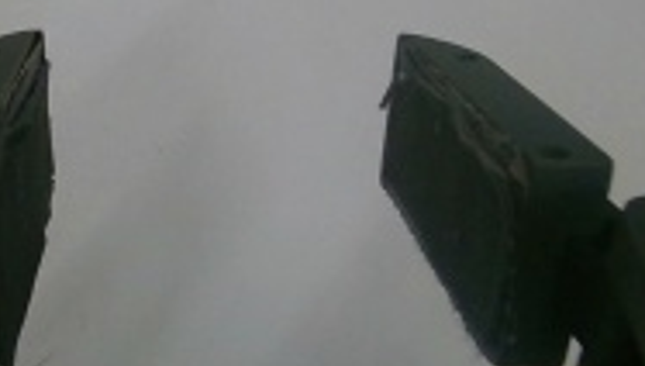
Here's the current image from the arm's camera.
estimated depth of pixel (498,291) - 0.089 m
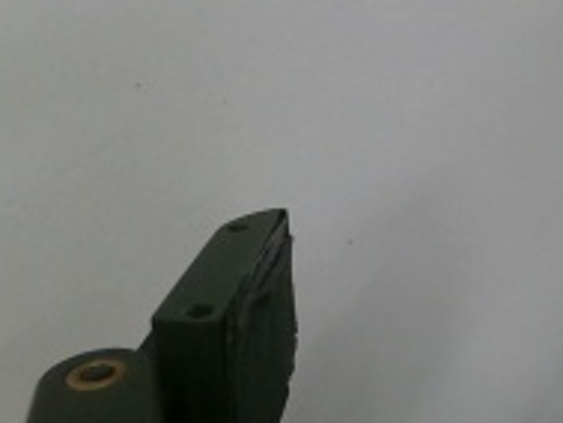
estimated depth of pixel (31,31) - 0.174 m
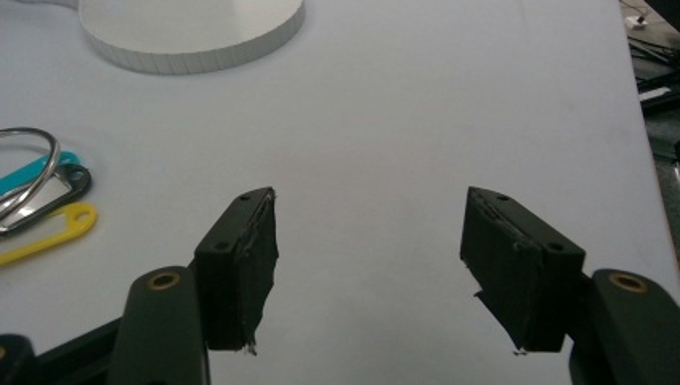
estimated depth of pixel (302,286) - 0.150 m
